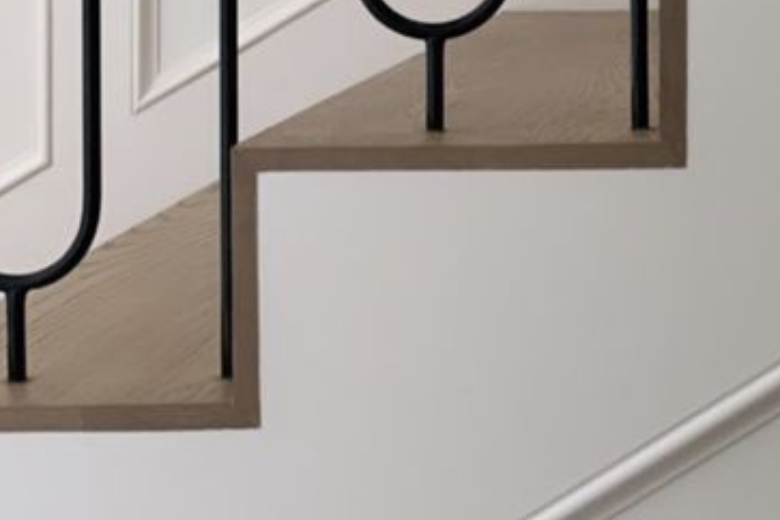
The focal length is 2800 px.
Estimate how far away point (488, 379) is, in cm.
174.0
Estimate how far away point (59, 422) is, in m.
1.729
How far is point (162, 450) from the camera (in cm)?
173.8
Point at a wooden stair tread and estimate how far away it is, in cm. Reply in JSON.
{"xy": [482, 104], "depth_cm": 189.5}
